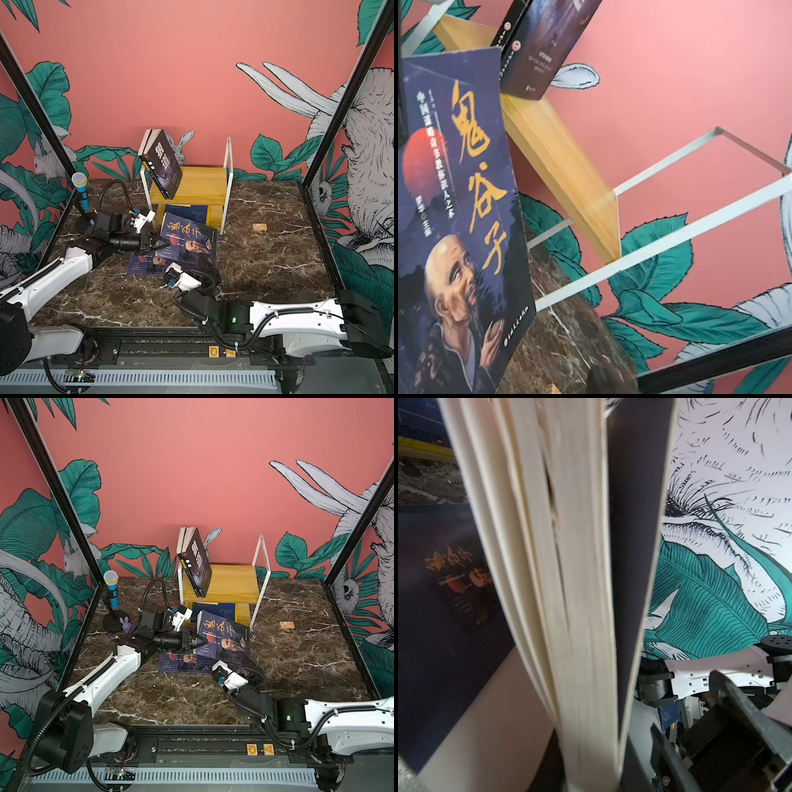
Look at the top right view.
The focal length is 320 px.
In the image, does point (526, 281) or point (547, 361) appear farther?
point (547, 361)

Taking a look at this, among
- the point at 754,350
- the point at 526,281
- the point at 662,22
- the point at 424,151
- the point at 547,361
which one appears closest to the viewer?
the point at 424,151

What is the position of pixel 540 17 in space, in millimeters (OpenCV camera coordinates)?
(-49, -148, 288)

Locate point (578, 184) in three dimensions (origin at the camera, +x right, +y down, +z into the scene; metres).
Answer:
(-0.021, -0.012, 0.374)

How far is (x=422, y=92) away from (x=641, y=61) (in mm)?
532

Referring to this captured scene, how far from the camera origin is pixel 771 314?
78.1 cm

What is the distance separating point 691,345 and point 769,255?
24.0 centimetres

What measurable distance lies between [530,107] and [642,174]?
213 mm

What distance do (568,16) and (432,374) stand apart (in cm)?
33.0

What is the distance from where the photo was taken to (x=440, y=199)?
0.17m

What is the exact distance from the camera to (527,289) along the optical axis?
0.28 meters

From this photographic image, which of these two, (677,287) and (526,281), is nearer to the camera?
(526,281)

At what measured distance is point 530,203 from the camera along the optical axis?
706 millimetres

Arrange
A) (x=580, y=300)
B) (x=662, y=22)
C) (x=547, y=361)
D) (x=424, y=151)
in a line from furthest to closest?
1. (x=580, y=300)
2. (x=662, y=22)
3. (x=547, y=361)
4. (x=424, y=151)

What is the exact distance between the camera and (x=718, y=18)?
24.16 inches

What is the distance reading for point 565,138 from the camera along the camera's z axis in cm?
43.8

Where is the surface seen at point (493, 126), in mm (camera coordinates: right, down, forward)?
(-70, -46, 219)

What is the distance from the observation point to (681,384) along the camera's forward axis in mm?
806

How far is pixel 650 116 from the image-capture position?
66.1cm

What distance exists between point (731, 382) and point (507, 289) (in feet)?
2.22

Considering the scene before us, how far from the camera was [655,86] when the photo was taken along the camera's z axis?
25.34 inches

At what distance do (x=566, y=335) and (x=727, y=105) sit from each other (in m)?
0.47

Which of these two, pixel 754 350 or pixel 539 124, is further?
pixel 754 350
